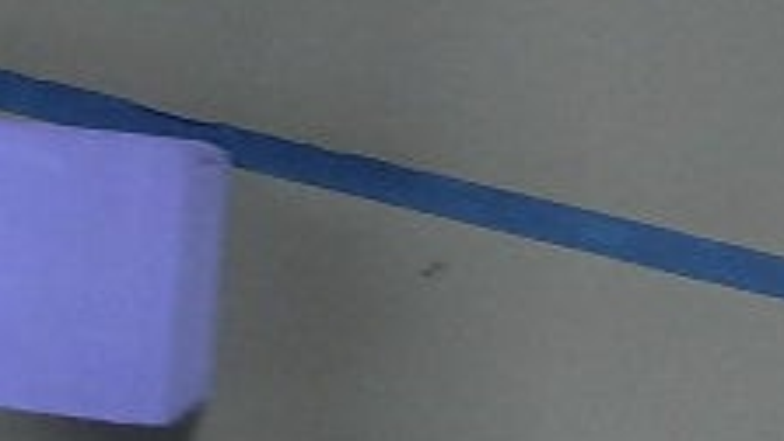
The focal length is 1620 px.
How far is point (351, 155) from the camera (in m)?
0.394
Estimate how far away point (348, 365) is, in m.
0.392
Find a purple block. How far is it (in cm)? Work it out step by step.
Position in the image: (54, 271)
Edges: (39, 413), (72, 128)
Span in the image = sqrt((72 - 39)^2 + (413 - 128)^2) = 287 px
True span ≈ 6.0 cm
Depth = focal length * true span / span in the image = 1620 * 6.0 / 287 = 33.9 cm
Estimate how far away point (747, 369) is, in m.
0.389
